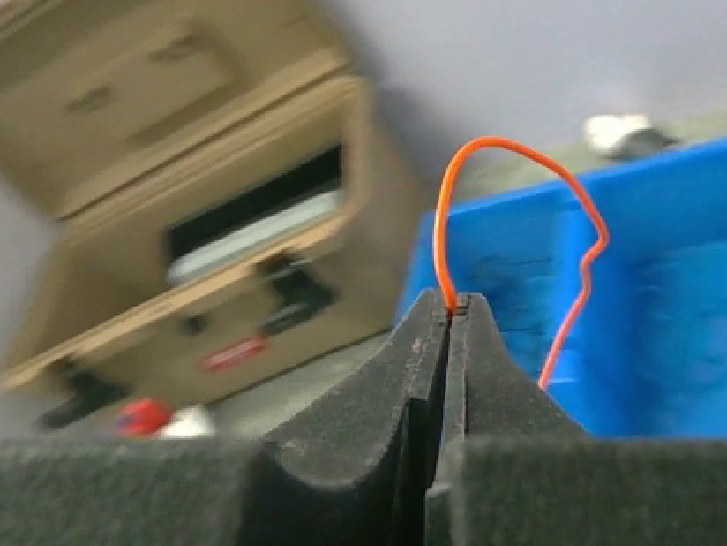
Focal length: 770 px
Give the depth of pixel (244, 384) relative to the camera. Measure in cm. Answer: 87.8
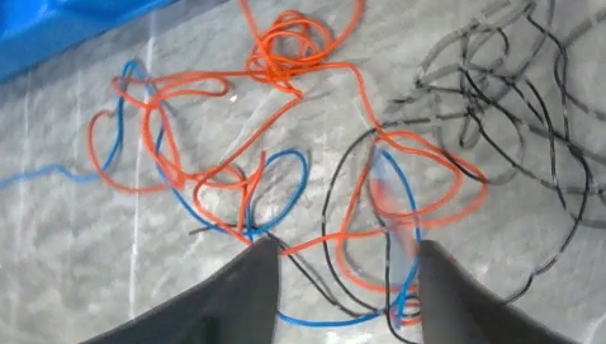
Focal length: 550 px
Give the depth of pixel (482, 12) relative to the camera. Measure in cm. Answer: 21.9
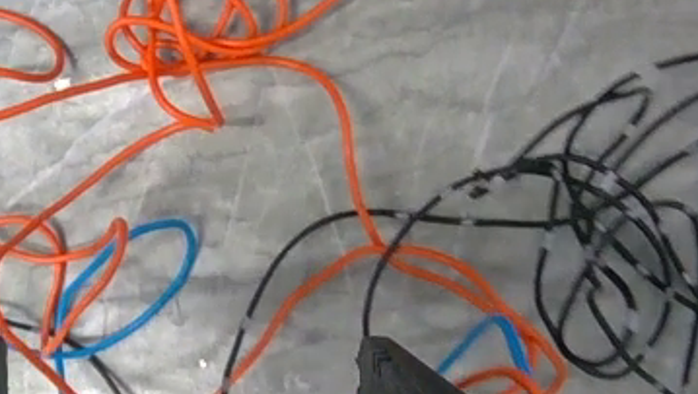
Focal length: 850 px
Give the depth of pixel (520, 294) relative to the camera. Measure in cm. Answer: 19.0
